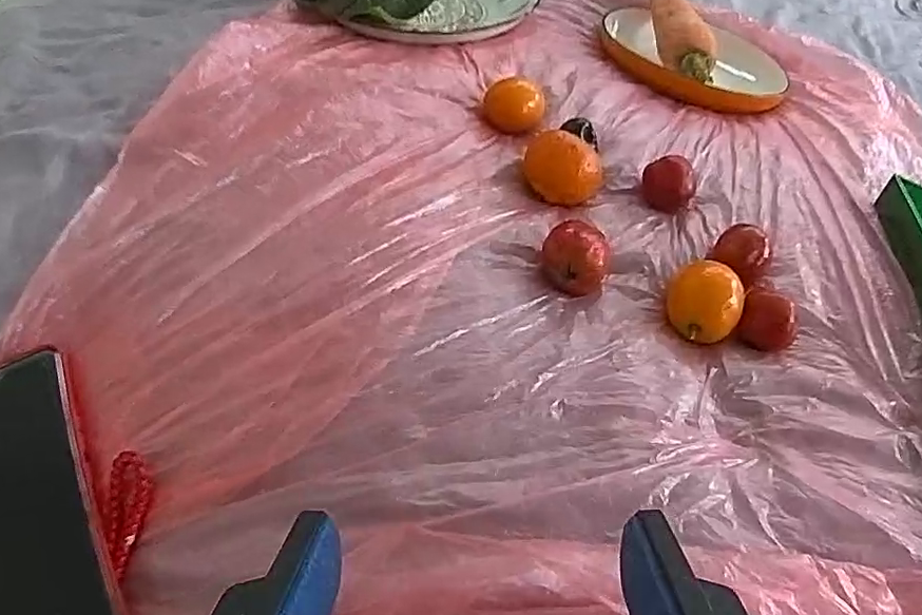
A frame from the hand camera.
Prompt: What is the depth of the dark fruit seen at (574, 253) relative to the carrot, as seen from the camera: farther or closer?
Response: closer

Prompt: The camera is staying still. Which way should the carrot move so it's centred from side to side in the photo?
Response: left

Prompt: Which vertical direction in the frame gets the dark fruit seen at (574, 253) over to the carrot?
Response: up

